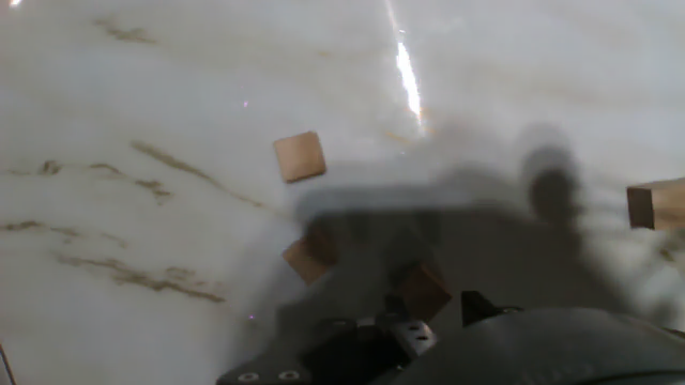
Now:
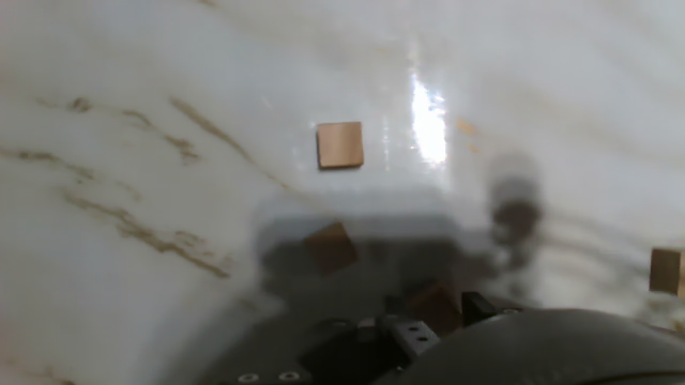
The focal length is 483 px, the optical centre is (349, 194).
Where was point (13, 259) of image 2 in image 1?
[24, 324]
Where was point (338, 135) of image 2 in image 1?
[296, 147]
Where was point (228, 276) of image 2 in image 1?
[223, 300]
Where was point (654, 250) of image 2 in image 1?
[628, 190]
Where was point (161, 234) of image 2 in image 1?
[153, 275]
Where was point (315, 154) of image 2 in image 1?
[278, 169]
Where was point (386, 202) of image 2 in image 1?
[358, 200]
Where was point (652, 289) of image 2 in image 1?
[633, 226]
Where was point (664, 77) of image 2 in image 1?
[607, 19]
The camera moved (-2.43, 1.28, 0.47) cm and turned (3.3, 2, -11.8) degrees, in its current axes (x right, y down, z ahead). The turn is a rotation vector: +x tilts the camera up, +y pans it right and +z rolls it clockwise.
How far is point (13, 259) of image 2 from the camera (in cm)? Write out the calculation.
Match in image 1: (24, 324)
Lens distortion: small
Without the rotation = (24, 324) rotated by (-3.3, -2, 11.8) degrees = (-29, 284)
Disparity in x = -29 − 13 = -42 px
Pixels from centre = -29 − 349 = -378 px
Depth = (focal length × move right − pixels from centre × move ahead) ÷ disparity = (483 × (-2.43) − (-378) × 0.47) ÷ (-42) = (-1173.69 − (-177.66)) ÷ (-42) = -996.03 ÷ (-42) = 23.7 cm
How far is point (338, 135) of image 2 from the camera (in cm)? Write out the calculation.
Match in image 1: (296, 147)
Lens distortion: small
Without the rotation = (296, 147) rotated by (-3.3, -2, 11.8) degrees = (287, 163)
Disparity in x = 287 − 338 = -51 px
Pixels from centre = 287 − 349 = -62 px
Depth = (focal length × move right − pixels from centre × move ahead) ÷ disparity = (483 × (-2.43) − (-62) × 0.47) ÷ (-51) = (-1173.69 − (-29.14)) ÷ (-51) = -1144.55 ÷ (-51) = 22.4 cm
